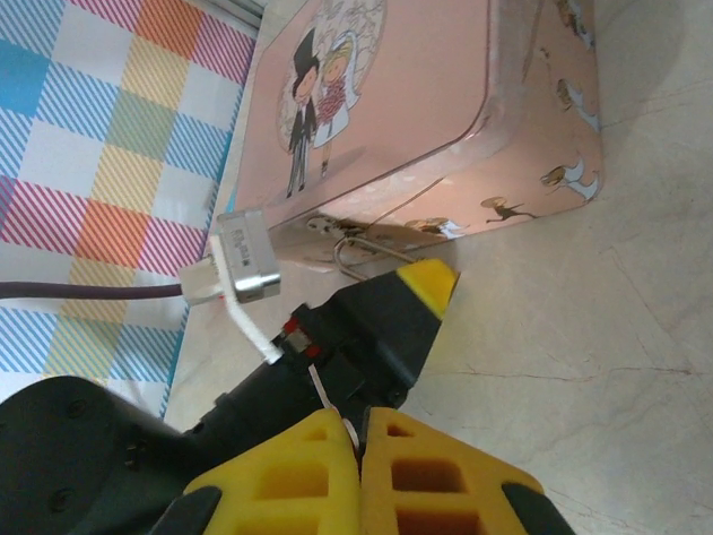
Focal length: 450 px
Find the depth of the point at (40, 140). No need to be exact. The camera is separated from the point at (40, 140) by 61 cm.
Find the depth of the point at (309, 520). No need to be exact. The camera is separated from the point at (309, 520) by 6 cm.
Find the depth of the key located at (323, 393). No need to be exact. The camera is separated from the key located at (323, 393) by 19 cm.
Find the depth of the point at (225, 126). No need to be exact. The camera is separated from the point at (225, 126) by 76 cm.
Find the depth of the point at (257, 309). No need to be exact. The camera is separated from the point at (257, 309) by 48 cm.
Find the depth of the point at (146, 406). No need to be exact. The camera is separated from the point at (146, 406) by 71 cm.
